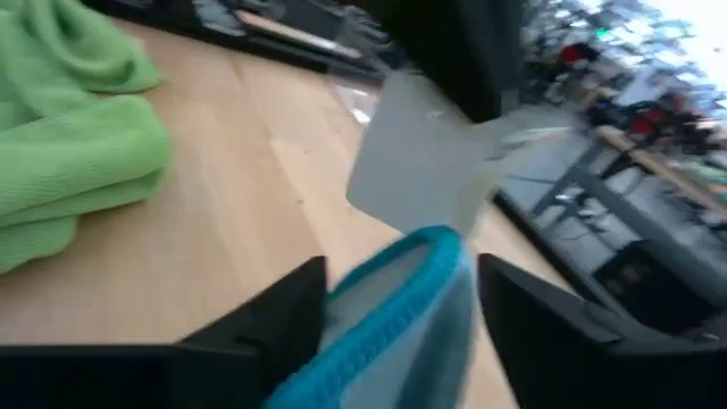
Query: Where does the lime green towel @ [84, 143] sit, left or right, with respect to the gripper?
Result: Left
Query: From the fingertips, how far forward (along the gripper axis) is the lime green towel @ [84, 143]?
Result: 116 mm
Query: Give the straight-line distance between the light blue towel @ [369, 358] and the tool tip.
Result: 45 mm
